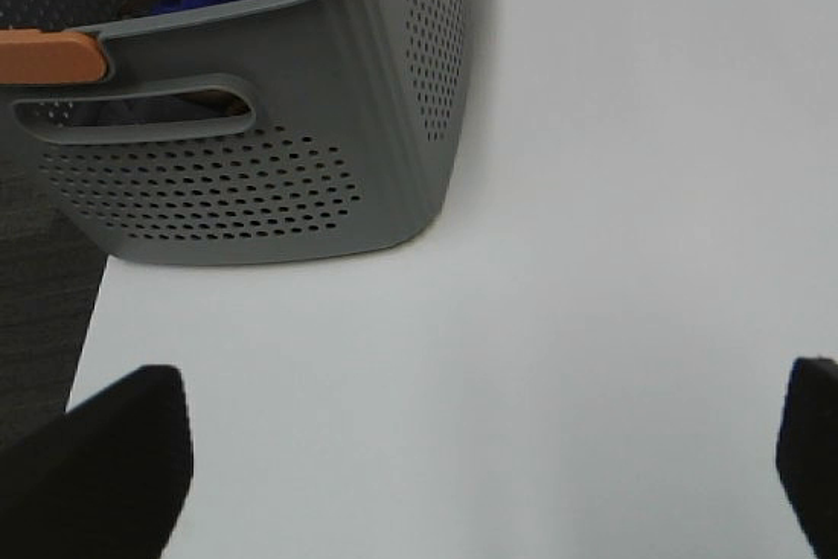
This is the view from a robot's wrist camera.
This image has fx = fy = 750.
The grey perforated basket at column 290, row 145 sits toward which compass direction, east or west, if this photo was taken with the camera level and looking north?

West

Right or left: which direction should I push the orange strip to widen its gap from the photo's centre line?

Left

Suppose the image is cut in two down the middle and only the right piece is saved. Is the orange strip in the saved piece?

No

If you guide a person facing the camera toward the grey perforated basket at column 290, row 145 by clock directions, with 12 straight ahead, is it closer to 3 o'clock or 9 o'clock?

3 o'clock

